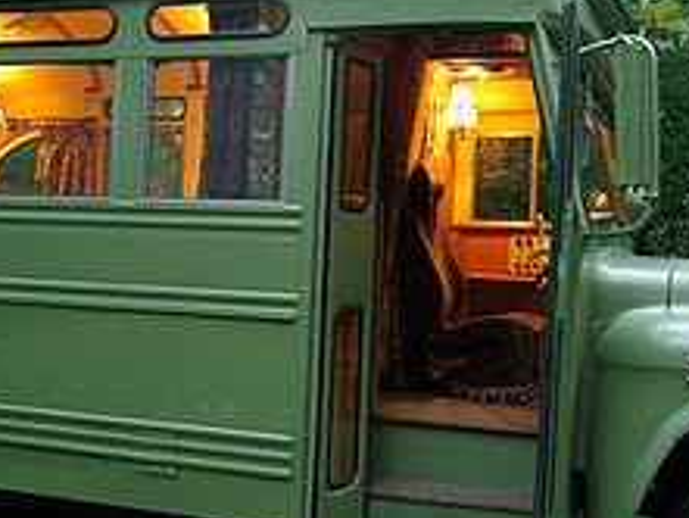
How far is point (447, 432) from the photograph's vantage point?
475 cm

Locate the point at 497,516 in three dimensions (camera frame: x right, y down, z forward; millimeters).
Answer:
(617, 1054, 4503)

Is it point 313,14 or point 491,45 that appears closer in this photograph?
point 313,14

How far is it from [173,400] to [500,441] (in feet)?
4.54

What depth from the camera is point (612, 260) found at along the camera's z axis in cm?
462

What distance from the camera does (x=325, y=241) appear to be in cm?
438

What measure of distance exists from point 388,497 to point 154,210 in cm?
158

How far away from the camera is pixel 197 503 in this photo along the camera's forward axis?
4.53m

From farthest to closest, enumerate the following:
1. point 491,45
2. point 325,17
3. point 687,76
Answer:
point 687,76
point 491,45
point 325,17

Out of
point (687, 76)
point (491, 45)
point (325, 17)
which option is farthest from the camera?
point (687, 76)

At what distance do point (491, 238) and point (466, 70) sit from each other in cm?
101

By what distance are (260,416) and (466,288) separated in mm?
2370

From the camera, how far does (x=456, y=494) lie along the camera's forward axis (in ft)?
15.3

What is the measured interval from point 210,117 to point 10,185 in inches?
40.5

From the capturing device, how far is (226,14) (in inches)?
179

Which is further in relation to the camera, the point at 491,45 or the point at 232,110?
the point at 491,45

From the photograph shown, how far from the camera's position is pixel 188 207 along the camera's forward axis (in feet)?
14.8

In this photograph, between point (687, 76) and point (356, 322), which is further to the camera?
point (687, 76)

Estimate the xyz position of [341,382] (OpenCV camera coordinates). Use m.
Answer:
(-0.02, 0.52, 4.59)

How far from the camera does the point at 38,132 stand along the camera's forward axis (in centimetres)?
487

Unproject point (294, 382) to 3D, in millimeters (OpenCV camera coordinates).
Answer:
(-205, 495, 4377)

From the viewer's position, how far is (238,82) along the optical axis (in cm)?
453

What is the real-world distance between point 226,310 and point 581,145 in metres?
1.57
